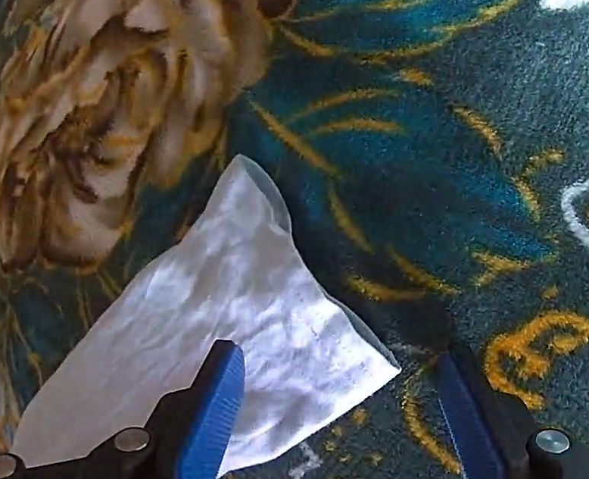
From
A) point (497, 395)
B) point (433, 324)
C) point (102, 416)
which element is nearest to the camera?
point (497, 395)

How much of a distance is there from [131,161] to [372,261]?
0.110 m

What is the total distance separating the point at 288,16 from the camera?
15.6 centimetres

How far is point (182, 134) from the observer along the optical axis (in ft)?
0.564

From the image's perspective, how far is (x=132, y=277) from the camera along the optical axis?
17.6 cm

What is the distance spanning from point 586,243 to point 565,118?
0.036 m

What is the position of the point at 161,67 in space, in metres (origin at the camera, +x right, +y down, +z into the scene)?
(-0.057, -0.071, 0.182)

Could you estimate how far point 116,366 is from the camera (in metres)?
0.171

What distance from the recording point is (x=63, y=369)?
0.620ft

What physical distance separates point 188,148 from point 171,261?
0.042 metres

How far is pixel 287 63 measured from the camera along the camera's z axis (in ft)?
0.505

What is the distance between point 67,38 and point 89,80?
47mm

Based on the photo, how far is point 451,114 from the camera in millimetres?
126

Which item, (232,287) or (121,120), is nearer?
(232,287)

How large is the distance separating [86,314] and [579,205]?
0.627 ft

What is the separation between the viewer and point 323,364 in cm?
13.4

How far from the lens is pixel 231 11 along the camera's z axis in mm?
169

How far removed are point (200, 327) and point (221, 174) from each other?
5.3 centimetres

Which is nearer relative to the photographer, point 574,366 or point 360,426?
point 574,366

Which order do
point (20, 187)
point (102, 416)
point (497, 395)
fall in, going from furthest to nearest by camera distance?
point (20, 187) > point (102, 416) > point (497, 395)

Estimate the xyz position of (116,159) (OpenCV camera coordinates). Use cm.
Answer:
(-7.7, -3.3, 18.8)

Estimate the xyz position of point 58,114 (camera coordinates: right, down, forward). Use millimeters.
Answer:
(-124, -63, 214)
